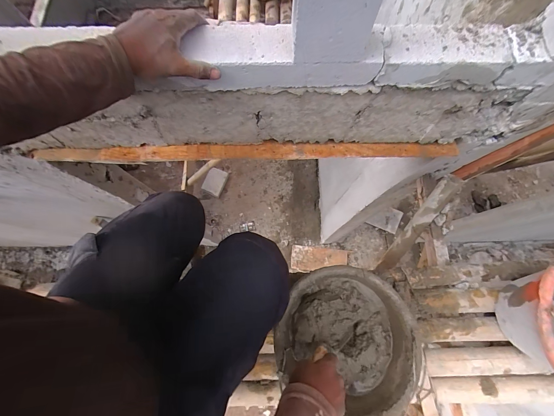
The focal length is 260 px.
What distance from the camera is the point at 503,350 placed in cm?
64.8

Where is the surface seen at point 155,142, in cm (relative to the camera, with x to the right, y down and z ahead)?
(-28.0, -14.9, 59.4)

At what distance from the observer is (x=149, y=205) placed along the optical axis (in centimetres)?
55.3

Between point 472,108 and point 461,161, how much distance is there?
11.64 inches

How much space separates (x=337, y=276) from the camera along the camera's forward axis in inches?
22.77

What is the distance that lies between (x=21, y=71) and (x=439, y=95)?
0.613 metres

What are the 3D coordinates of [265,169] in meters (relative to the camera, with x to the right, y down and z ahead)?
(-0.116, -0.386, 2.591)

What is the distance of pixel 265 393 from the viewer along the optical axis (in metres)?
0.647

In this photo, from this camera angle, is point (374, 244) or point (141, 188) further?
point (374, 244)

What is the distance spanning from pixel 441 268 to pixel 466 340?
18.1cm

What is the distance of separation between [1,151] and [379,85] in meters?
0.829

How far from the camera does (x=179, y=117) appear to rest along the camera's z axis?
1.681 feet

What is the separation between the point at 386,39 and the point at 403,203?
7.685 feet

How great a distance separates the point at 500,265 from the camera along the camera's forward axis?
0.700 meters

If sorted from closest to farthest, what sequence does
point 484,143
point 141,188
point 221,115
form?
1. point 221,115
2. point 484,143
3. point 141,188

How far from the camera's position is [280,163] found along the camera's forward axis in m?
2.569

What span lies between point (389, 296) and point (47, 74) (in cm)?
63.9

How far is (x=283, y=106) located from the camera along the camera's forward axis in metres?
0.485

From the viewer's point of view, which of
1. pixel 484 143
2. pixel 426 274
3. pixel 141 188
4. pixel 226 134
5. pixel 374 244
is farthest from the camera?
pixel 374 244

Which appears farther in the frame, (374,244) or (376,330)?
(374,244)

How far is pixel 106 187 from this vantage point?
2.898 feet

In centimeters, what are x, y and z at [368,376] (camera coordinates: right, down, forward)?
(19.3, 35.4, 54.5)

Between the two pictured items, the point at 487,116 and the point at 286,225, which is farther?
the point at 286,225
